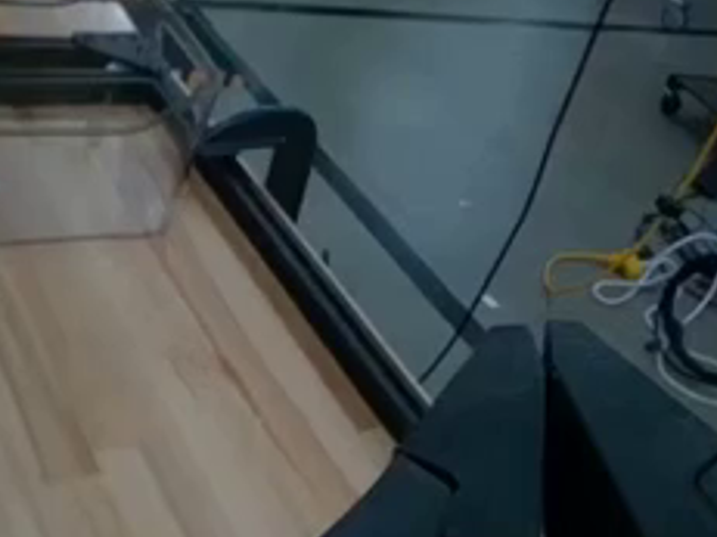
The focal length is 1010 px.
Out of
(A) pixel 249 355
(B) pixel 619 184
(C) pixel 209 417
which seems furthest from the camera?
(B) pixel 619 184

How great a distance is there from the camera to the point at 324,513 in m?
0.506

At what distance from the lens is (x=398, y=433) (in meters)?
0.559

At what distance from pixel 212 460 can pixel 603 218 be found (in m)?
2.208

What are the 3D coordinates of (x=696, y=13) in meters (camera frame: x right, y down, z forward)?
(1.385, -1.037, 4.008)

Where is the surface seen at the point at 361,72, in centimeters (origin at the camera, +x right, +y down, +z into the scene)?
(1.3, -56.2, 289.0)

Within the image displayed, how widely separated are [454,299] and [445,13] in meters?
1.645

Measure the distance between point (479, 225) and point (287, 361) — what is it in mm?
1838

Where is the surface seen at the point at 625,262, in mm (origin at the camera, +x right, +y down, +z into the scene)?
(642, -15, 2408)

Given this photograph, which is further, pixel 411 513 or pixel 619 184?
pixel 619 184

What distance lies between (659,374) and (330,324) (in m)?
1.648

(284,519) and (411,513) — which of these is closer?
(411,513)

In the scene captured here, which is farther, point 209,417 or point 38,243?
point 38,243

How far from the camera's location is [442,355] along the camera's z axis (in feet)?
6.356

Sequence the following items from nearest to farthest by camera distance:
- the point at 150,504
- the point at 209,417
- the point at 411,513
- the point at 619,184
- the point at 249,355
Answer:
the point at 411,513 < the point at 150,504 < the point at 209,417 < the point at 249,355 < the point at 619,184

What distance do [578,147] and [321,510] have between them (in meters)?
2.509

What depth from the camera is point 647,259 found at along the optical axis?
2481 millimetres

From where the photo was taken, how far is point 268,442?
0.534 meters

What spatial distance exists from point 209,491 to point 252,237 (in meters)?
0.214

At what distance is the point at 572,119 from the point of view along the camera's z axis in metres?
3.034

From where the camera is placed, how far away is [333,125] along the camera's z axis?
8.470 feet

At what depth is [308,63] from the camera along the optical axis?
2850mm

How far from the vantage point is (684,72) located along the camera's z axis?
11.766 ft
